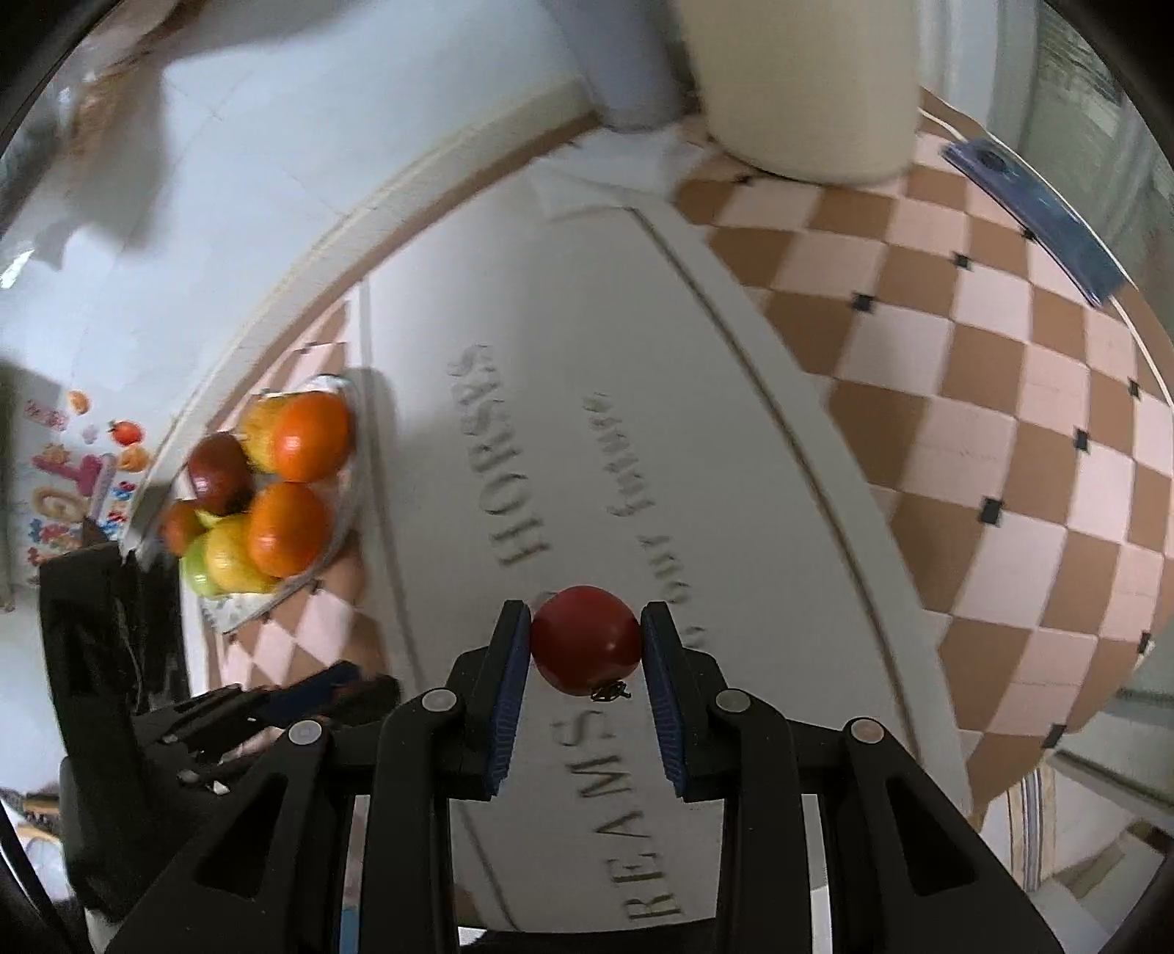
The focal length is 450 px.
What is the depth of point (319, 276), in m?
0.36
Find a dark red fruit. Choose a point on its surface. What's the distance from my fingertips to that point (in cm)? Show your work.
Where the fingertips would meet: at (588, 623), depth ≈ 12.9 cm
Dark red fruit: at (585, 634), depth ≈ 11.0 cm
Ahead = object depth - fingertip depth = 11.0 - 12.9 = -1.9 cm
Right of the fingertips ≈ -0.1 cm
Down from the fingertips ≈ -0.3 cm
Straight-line distance = sqrt(ahead^2 + right^2 + down^2) = sqrt((-1.9)^2 + (-0.1)^2 + (-0.3)^2) = 1.9 cm
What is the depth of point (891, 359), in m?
0.17
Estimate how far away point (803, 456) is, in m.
0.18
